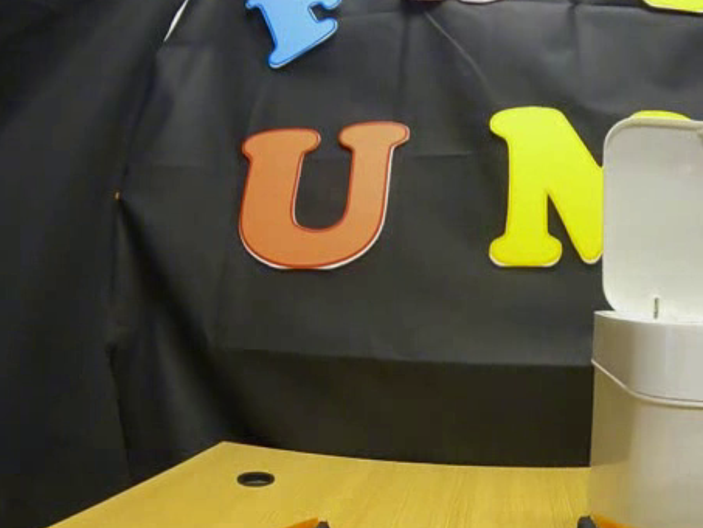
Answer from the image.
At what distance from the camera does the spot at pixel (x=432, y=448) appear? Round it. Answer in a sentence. It's 66 centimeters away.
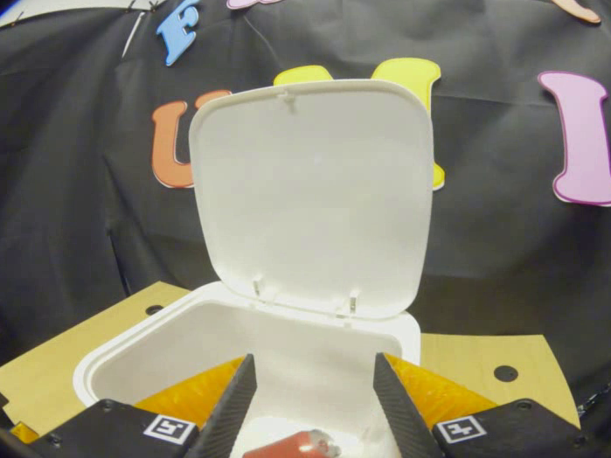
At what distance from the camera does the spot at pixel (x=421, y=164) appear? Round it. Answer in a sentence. It's 16 centimeters away.
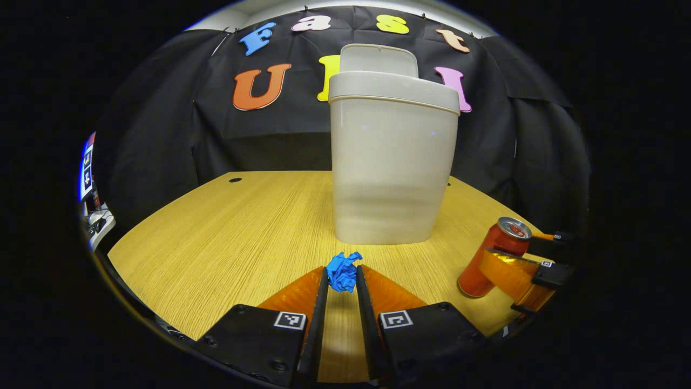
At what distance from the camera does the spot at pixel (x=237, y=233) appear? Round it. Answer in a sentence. It's 27 centimeters away.
